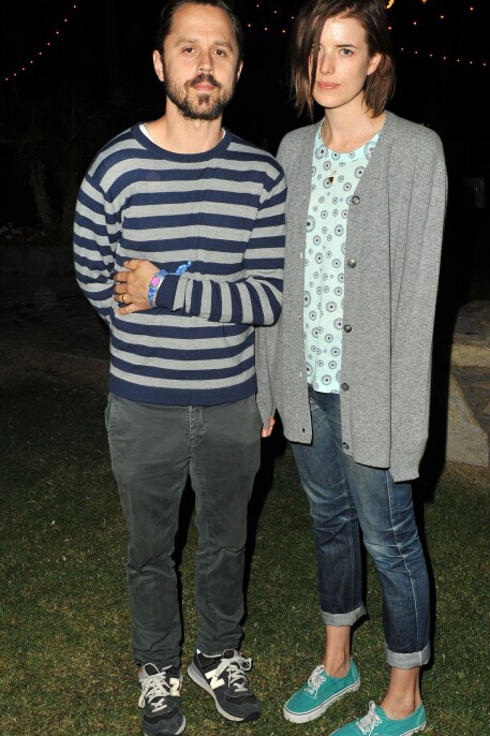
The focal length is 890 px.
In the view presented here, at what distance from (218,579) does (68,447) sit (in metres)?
2.58

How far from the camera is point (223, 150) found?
2425 mm

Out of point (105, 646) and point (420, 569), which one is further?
point (105, 646)

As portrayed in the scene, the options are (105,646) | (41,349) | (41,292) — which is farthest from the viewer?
(41,292)

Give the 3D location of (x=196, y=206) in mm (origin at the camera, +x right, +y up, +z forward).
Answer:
(-131, 437, 2399)

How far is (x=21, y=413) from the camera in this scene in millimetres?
5861

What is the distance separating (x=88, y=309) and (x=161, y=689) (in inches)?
268

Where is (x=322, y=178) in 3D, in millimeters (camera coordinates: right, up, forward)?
(211, 517, 2416)

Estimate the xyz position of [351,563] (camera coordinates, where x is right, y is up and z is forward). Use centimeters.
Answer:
(33, -60, 274)

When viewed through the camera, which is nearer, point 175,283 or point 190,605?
point 175,283

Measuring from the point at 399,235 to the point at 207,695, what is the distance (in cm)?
164

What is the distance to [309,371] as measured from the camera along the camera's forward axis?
250cm

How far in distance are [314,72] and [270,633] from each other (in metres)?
1.97

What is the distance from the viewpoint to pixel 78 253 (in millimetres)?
2504

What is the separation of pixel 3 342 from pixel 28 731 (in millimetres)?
5459

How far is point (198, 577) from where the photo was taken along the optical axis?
9.22ft

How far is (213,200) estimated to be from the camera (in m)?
2.40

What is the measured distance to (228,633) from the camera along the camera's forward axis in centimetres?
287

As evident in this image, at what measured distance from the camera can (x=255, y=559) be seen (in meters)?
3.82

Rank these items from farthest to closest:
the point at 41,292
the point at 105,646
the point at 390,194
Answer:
the point at 41,292
the point at 105,646
the point at 390,194

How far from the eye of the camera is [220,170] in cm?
240

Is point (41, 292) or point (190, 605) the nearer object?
point (190, 605)

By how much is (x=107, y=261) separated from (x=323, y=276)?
0.62 metres
